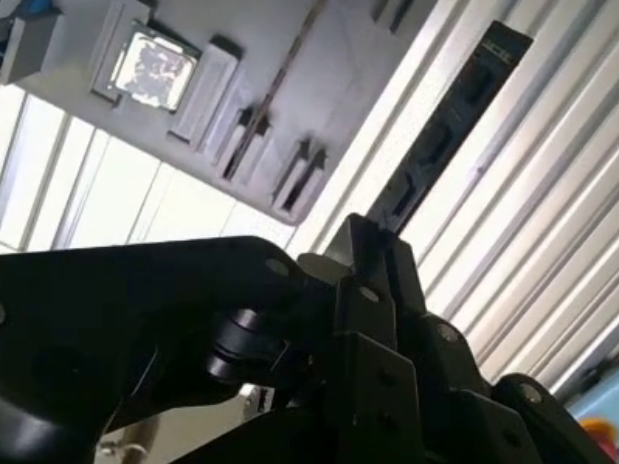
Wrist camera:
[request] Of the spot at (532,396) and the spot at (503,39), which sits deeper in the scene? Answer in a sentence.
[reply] Of the spot at (532,396) and the spot at (503,39), the one with the larger depth is the spot at (503,39).
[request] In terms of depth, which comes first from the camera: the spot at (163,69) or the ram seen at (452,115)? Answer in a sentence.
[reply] In the depth comparison of the spot at (163,69) and the ram seen at (452,115), the closer one is the ram seen at (452,115).
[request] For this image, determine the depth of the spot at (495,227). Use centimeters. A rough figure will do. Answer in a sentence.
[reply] The spot at (495,227) lies at roughly 37 cm from the camera.
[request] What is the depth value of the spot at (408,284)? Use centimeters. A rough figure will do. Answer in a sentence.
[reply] Looking through the camera, the spot at (408,284) is about 14 cm away.
